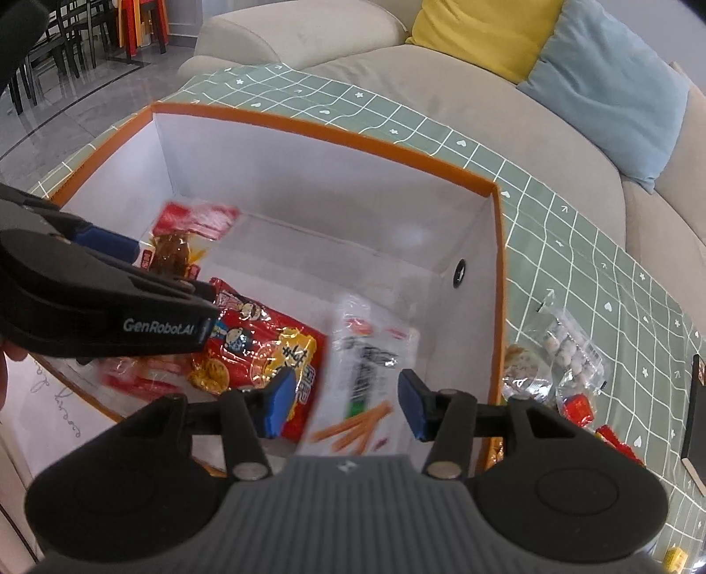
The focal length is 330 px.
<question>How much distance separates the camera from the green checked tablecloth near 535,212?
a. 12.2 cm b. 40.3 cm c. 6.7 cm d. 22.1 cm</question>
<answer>b.</answer>
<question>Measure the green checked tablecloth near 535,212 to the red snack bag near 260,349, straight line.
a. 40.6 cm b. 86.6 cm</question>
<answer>a.</answer>
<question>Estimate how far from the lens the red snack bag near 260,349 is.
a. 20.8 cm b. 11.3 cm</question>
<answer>a.</answer>
